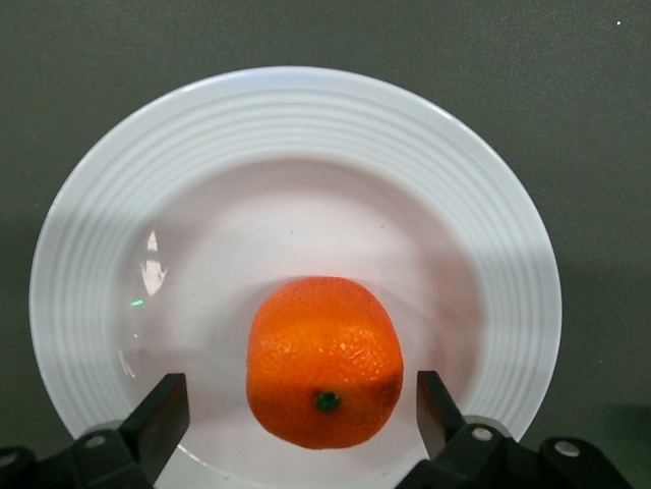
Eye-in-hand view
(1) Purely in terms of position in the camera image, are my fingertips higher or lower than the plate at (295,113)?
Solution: Lower.
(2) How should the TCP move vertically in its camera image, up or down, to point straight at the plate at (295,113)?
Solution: Up.
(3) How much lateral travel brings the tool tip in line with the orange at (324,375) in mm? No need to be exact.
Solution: Right 9 millimetres.
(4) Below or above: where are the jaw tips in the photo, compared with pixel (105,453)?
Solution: Above.
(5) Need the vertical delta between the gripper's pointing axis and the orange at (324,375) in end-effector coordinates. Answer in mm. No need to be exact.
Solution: Up 22 millimetres.
